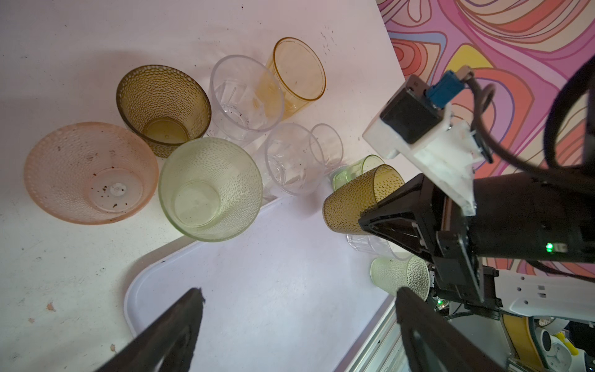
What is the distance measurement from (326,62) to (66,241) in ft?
1.561

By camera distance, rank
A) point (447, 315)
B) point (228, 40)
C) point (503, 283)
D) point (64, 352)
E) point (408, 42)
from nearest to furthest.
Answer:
point (64, 352), point (228, 40), point (503, 283), point (447, 315), point (408, 42)

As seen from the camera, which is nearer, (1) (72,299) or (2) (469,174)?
(2) (469,174)

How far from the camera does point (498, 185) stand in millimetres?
147

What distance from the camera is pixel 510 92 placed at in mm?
517

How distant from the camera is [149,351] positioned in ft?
0.208

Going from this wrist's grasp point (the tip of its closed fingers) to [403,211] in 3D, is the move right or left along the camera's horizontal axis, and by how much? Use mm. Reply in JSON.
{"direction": "right", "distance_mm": 91}

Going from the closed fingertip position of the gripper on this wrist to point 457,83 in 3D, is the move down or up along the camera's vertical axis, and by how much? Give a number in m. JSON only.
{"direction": "up", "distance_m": 0.105}

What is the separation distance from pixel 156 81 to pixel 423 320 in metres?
0.260

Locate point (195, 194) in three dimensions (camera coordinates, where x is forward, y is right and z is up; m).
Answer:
(0.259, -0.129, -0.014)

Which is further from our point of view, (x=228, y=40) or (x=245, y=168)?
(x=228, y=40)

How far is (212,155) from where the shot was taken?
190 millimetres

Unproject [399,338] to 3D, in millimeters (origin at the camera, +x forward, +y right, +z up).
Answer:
(416, 202, -292)

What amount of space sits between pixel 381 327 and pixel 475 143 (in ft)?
1.229

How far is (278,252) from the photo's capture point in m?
0.305

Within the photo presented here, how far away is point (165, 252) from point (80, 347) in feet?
0.302

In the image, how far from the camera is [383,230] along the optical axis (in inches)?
8.73

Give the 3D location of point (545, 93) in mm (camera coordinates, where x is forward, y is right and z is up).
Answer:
(476, 564, 191)

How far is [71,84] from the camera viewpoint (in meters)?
0.215

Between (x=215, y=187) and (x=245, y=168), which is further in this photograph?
(x=215, y=187)

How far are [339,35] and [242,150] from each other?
0.451 m

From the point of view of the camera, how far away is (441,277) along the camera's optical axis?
165mm

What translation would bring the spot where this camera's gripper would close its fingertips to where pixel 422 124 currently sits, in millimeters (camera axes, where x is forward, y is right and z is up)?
(41, 81, 86)

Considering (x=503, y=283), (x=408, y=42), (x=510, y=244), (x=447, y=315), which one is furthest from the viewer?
(x=408, y=42)

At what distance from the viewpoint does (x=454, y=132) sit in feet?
0.468

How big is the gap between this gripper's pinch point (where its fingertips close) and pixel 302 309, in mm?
249

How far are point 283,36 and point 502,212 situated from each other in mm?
409
